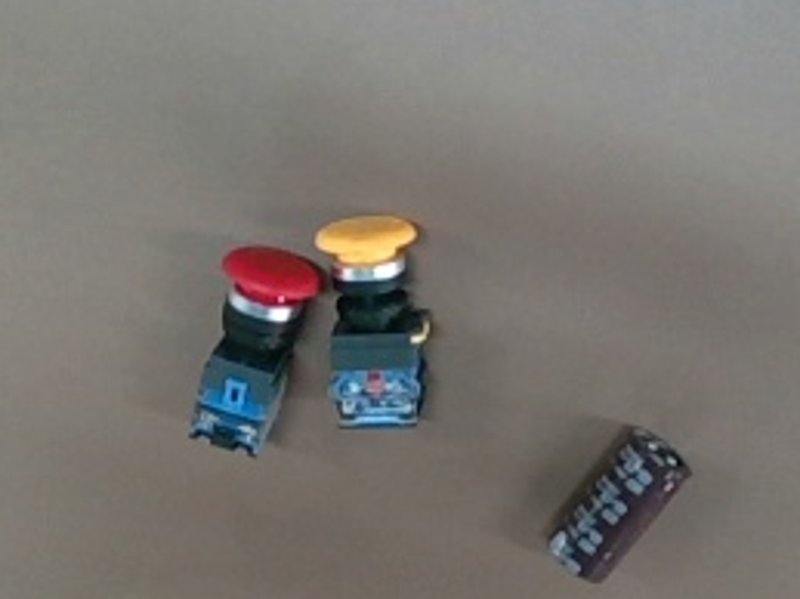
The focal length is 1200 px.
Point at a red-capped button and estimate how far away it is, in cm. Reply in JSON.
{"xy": [267, 273], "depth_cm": 45.6}
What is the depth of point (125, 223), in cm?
48.8
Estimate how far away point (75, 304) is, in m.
0.501
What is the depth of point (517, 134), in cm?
46.1
